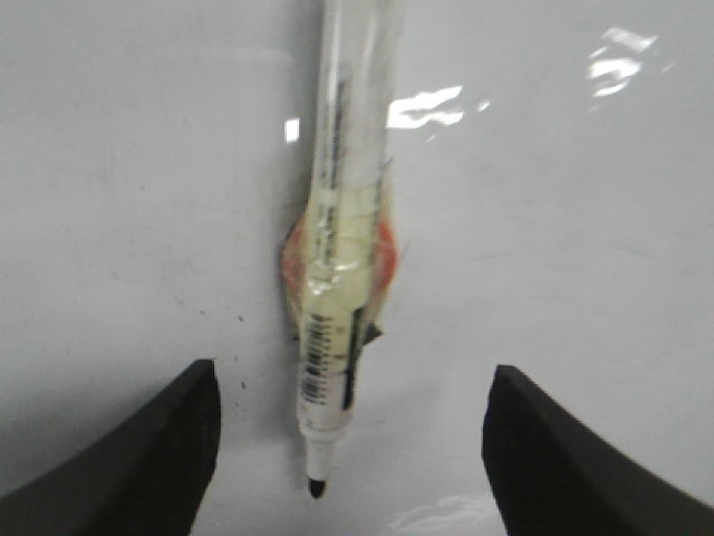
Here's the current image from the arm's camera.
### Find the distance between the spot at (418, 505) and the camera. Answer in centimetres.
18.3

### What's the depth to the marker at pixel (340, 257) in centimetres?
12.6

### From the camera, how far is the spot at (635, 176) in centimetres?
16.1

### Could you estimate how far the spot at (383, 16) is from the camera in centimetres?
12.4

